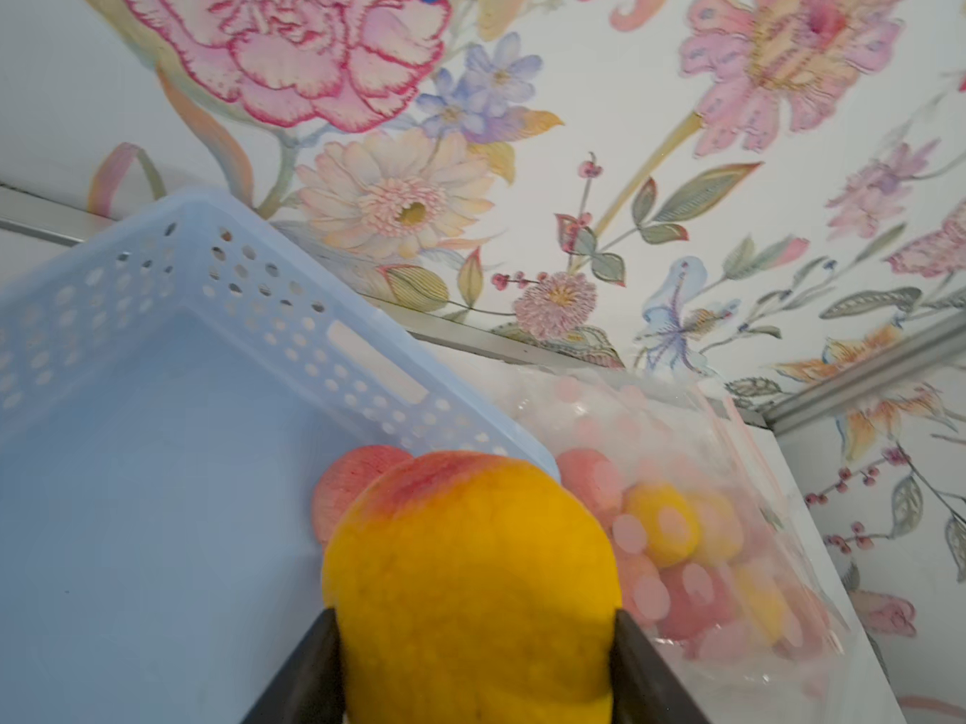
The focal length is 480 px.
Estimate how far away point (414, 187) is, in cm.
34.6
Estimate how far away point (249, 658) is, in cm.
22.9
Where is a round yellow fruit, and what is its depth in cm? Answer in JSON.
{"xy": [469, 587], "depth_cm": 7.8}
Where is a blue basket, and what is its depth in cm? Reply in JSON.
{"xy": [62, 469], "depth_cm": 22.4}
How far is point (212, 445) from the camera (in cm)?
26.6
